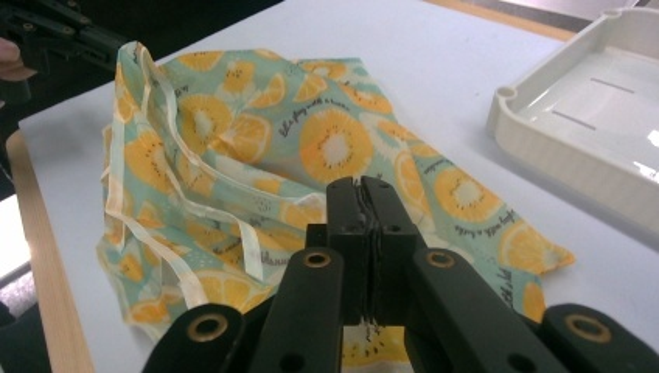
Estimate the real-world distance between the spot at pixel column 41, row 356 and the spot at pixel column 476, row 160. (in cm)

About 43.2 cm.

Depth reading at the spot at pixel column 48, row 317, in cm?

That's 23.8 cm.

Am I right that the spot at pixel column 470, row 131 is closer to the camera than the spot at pixel column 261, row 19, or not?

yep

is the spot at pixel column 41, row 356 behind the spot at pixel column 347, row 137 depth-wise

yep

